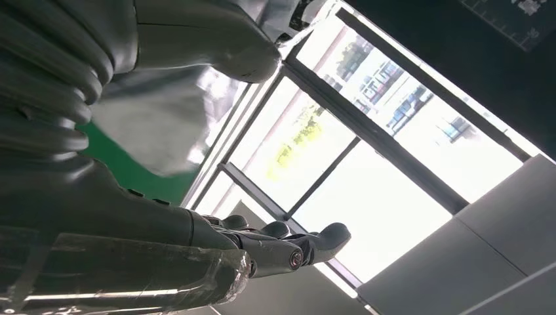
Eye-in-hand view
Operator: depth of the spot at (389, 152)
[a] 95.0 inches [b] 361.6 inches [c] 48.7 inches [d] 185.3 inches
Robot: a
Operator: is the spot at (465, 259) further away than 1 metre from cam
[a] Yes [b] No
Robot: a
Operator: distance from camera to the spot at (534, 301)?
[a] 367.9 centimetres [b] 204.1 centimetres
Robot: b
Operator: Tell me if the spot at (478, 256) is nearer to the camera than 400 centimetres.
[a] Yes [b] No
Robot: a
